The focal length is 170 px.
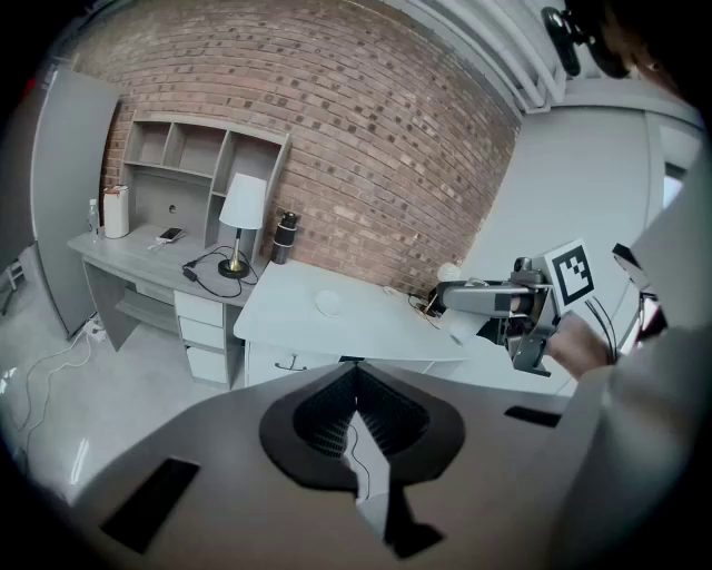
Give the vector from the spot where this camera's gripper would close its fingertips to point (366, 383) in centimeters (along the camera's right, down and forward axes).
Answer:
(0.0, 1.0, -1.6)

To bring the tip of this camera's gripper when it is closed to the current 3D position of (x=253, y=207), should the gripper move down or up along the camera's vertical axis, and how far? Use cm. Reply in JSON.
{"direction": "up", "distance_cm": 30.7}

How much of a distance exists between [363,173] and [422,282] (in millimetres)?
851

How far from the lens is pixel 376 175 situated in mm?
808

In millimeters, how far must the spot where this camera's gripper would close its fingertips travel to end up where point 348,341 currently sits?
463

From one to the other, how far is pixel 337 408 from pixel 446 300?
15.9cm

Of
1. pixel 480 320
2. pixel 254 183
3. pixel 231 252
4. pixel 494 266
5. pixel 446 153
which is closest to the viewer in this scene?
pixel 480 320

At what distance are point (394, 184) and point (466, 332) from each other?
902mm

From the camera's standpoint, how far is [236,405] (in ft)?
0.164

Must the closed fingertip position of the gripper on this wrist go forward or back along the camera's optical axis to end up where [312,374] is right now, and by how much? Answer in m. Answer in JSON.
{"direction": "back", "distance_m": 0.022}

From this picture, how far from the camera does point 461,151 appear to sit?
0.814 m

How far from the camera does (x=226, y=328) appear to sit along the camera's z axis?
1.848 ft

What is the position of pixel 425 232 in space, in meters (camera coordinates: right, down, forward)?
(0.465, -0.322, 1.029)

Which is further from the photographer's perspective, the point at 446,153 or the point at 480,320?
the point at 446,153

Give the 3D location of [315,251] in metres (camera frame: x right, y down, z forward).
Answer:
(-0.221, -0.172, 0.929)

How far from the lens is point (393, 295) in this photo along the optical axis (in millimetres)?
1073

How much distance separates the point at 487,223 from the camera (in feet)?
3.526

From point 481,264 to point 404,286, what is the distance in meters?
0.620

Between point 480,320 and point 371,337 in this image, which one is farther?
point 371,337

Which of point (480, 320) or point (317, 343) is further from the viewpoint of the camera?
point (317, 343)

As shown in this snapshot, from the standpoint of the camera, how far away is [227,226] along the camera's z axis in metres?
0.739

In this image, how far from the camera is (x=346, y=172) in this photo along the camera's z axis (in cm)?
77.0

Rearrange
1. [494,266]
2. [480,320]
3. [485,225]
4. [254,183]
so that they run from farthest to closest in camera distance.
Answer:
[485,225] > [494,266] > [254,183] > [480,320]

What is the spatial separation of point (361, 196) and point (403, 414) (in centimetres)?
93.6

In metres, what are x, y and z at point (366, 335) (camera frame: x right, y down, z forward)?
(0.046, 0.204, 0.611)

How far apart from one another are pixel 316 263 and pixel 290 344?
23.75 inches

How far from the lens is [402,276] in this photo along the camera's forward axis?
45.20 inches
